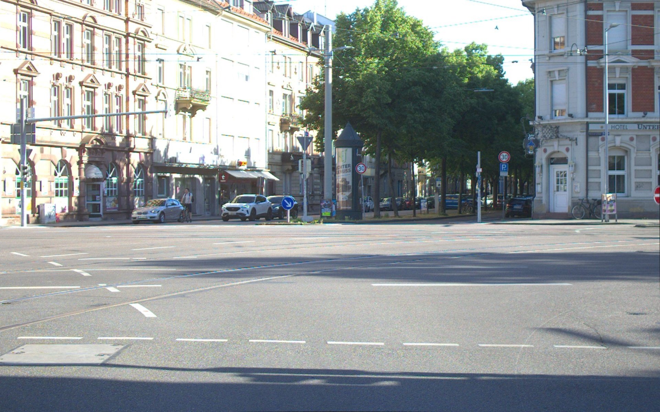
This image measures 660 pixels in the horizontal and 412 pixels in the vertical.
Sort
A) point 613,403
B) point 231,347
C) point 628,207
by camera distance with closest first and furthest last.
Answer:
point 613,403 → point 231,347 → point 628,207

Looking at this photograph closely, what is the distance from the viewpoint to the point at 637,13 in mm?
57546

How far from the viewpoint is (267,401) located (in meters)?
8.21

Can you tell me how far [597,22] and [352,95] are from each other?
16366mm

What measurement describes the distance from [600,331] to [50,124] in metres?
53.9

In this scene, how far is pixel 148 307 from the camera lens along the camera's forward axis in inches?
537

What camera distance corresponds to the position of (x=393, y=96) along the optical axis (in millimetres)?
66858

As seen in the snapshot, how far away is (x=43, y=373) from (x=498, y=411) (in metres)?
3.43

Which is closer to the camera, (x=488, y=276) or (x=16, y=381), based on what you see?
(x=16, y=381)

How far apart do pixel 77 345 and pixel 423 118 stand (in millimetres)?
58745

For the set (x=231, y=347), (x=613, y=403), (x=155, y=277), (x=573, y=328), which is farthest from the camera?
(x=155, y=277)

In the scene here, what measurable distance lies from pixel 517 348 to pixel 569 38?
182 feet

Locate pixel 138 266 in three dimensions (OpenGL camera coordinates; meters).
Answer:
(-3.22, -1.10, -20.07)

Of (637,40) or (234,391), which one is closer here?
(234,391)

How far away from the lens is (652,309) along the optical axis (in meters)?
14.2

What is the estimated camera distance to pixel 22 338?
11.0m

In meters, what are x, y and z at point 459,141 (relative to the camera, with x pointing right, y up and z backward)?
(8.85, 4.06, -79.35)

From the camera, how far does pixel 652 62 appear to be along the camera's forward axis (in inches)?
2265

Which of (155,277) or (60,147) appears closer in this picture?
(155,277)

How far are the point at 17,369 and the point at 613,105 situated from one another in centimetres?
5145

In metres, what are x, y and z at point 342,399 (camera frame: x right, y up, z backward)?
(0.10, -1.37, -8.22)

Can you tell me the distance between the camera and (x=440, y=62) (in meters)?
69.0

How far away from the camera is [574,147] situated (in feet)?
191
